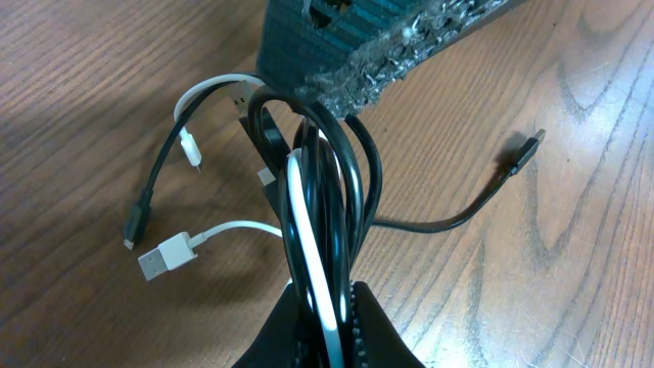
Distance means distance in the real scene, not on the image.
The estimated distance from the spot at <247, 181> to the spot at <39, 116> is 135 millimeters.
By my estimate, the spot at <498, 74> is 287 millimeters from the camera.
From the spot at <498, 74> to the spot at <382, 235> it is 185 millimeters.
Looking at the spot at <574, 223> and the spot at <247, 181>, the camera sits closer to the spot at <247, 181>.
The spot at <382, 235> lies at roughly 218 millimeters from the camera.
The spot at <93, 255> is at a depth of 184 millimeters.
From the lens, the spot at <560, 264> is about 235 millimeters away.
